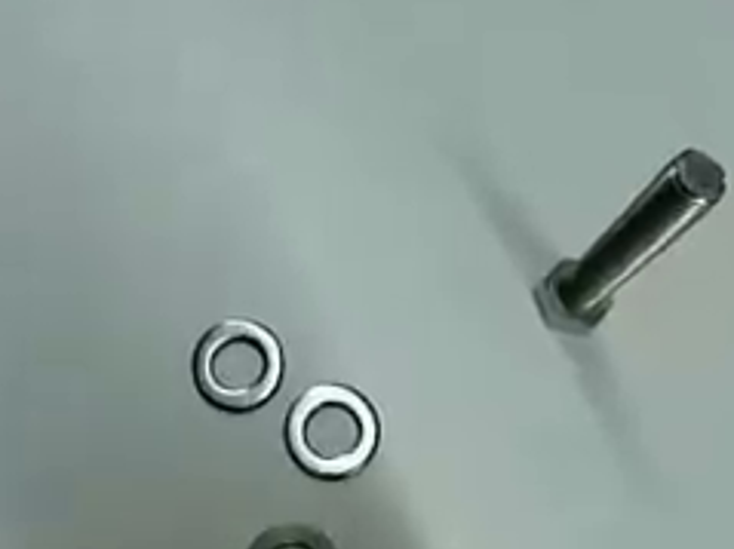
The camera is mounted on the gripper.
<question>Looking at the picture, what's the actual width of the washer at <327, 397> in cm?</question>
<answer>Best guess: 1.9 cm.</answer>
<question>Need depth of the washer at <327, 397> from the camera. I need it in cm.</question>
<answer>Maybe 13.4 cm.</answer>
